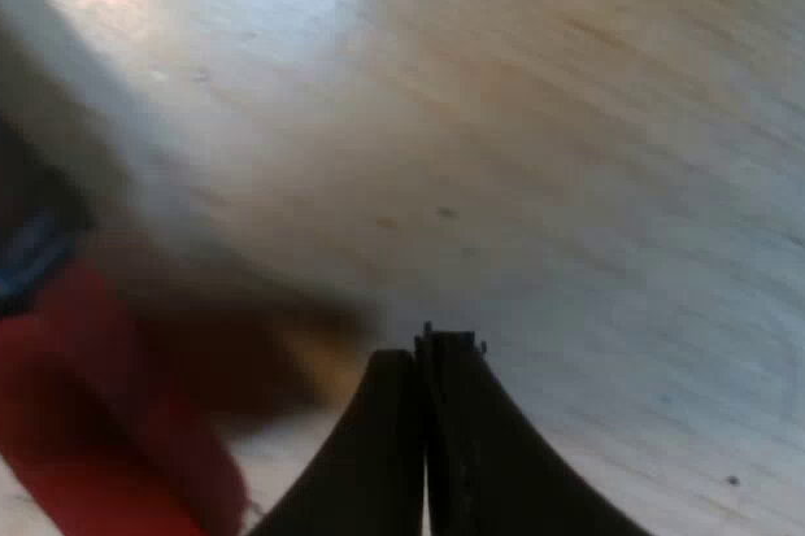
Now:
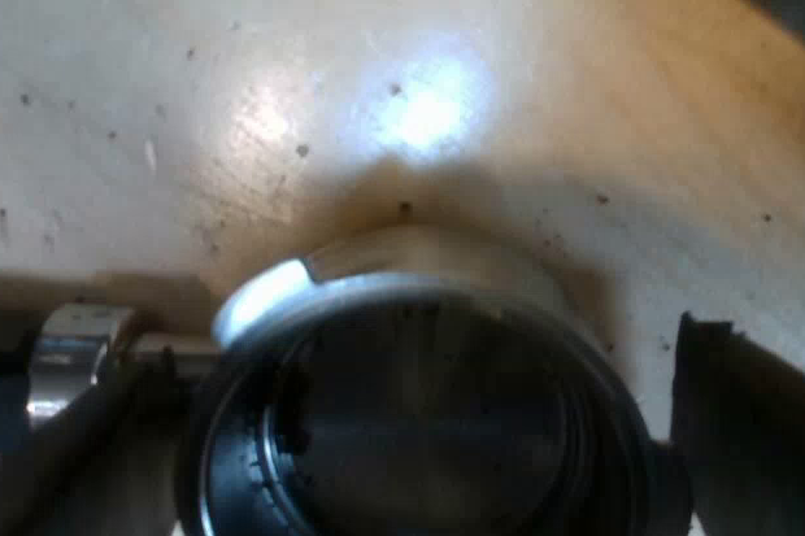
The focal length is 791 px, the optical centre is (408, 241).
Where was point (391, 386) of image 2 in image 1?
out of view
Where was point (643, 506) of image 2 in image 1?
out of view
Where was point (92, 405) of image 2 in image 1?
on the gripper
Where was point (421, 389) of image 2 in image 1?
out of view
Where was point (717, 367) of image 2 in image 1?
on the gripper
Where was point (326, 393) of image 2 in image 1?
out of view
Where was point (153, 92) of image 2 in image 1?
out of view
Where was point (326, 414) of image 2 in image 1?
out of view
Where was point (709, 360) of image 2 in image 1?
on the gripper
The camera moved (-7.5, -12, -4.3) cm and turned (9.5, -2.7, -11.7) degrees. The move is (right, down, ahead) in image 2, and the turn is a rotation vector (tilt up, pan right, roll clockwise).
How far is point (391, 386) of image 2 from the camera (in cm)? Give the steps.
Same point in image 1: out of view, so can't triangulate
Depth ≈ 12.2 cm
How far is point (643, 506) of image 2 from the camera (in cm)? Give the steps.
Same point in image 1: out of view, so can't triangulate
Depth ≈ 9.7 cm
